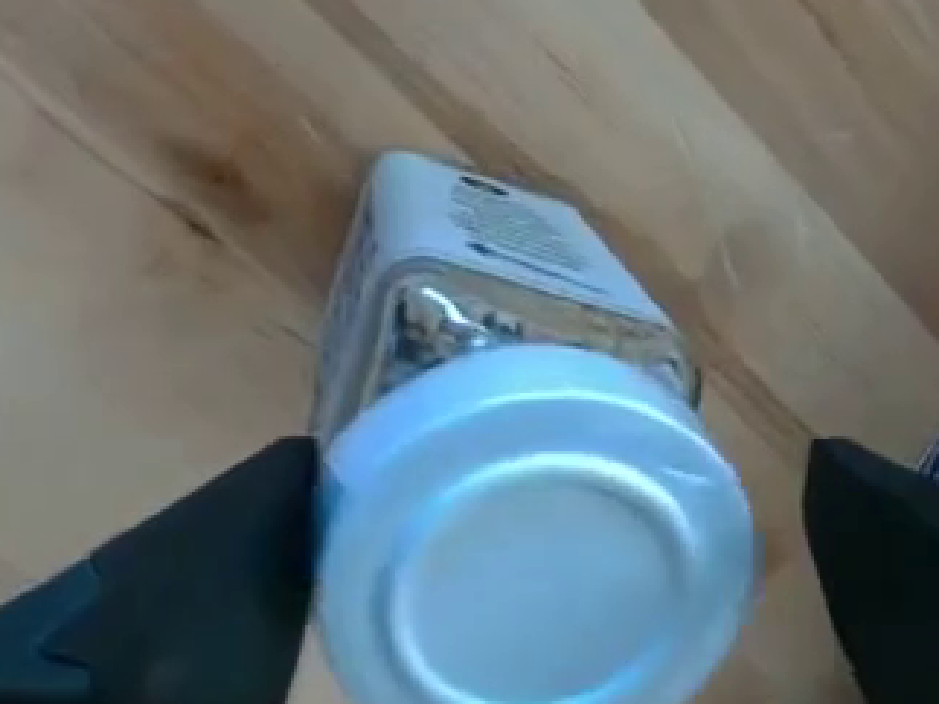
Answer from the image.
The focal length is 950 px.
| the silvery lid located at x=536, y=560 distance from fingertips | 19 millimetres |
